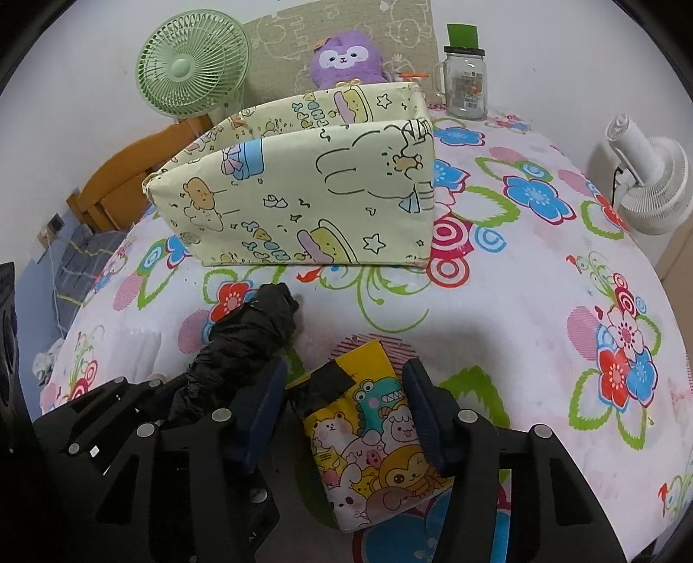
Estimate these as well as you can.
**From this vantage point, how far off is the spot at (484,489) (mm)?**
44mm

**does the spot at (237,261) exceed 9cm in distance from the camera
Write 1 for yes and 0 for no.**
1

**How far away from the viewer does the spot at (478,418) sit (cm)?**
7.1cm

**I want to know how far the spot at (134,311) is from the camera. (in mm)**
213mm

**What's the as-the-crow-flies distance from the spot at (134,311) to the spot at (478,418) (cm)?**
29.7cm

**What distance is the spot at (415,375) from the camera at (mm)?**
99mm

